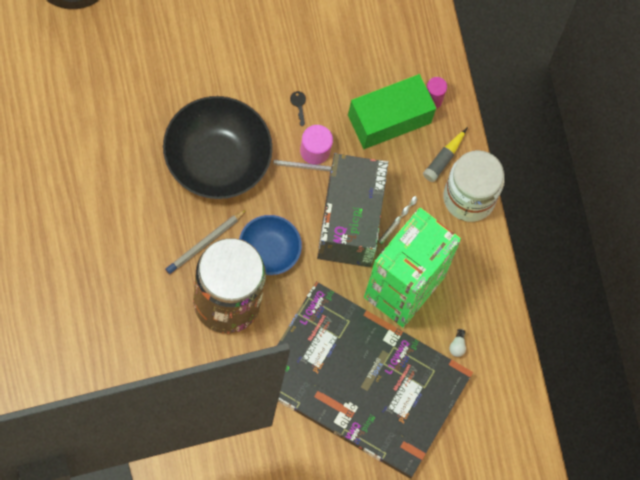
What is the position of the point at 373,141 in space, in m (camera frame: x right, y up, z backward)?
(0.070, 0.128, -3.170)

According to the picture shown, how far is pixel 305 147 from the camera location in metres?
3.135

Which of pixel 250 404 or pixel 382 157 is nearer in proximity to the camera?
pixel 250 404

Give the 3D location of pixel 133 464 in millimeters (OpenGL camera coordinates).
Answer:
(-232, -280, -3034)

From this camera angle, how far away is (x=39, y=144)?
315.6 cm

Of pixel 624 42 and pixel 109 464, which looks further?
pixel 624 42

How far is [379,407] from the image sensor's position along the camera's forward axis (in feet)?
10.052

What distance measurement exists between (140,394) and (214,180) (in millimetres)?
614

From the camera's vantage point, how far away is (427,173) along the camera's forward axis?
3164mm

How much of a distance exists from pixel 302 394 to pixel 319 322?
3.82 inches

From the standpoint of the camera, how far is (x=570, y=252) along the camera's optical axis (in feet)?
13.400

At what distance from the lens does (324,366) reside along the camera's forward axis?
10.089 ft

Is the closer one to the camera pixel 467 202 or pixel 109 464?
pixel 109 464

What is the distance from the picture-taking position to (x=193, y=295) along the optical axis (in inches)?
121.85

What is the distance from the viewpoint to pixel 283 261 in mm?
3125

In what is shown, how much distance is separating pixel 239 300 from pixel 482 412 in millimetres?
358

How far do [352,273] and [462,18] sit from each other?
1169 mm
